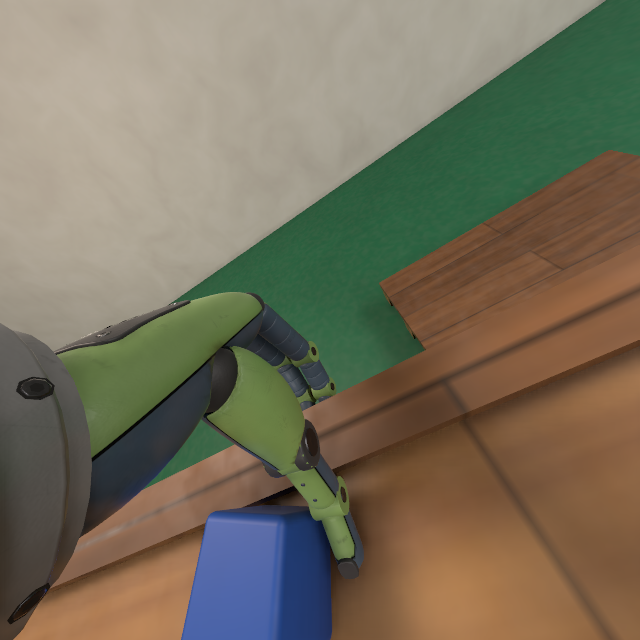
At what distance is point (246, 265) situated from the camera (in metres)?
2.352

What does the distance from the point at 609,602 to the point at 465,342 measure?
10.5 cm

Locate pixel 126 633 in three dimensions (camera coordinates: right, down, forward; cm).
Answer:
(-13.1, 21.2, 15.5)

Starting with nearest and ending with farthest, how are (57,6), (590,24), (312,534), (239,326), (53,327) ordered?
(239,326) → (312,534) → (57,6) → (590,24) → (53,327)

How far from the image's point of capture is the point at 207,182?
2.008 meters

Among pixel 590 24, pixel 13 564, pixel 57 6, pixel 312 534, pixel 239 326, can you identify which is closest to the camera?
pixel 13 564

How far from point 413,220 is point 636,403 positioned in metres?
1.686

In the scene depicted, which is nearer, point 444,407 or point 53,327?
point 444,407

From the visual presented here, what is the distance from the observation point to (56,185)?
1.775 meters

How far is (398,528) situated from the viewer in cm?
11.9

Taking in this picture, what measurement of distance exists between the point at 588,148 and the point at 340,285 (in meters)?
1.492

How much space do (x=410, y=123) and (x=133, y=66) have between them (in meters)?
2.120

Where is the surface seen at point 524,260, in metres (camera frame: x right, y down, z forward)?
(0.811, -0.236, 0.908)

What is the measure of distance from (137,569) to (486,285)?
3.793 feet

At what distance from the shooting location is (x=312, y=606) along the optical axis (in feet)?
0.335

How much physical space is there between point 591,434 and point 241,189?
2515mm

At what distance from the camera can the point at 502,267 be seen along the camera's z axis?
0.935m

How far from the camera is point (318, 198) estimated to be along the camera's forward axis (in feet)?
7.689

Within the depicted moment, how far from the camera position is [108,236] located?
2.105m

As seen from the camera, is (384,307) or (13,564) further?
(384,307)

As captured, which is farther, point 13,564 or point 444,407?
point 444,407

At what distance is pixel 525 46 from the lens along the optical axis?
1.907 meters

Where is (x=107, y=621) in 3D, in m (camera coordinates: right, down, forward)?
(-0.153, 0.218, 0.165)
